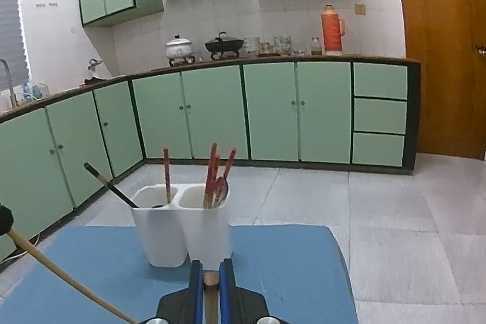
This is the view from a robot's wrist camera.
how long is the thing, the white utensil holder at (161, 230)

0.136 m

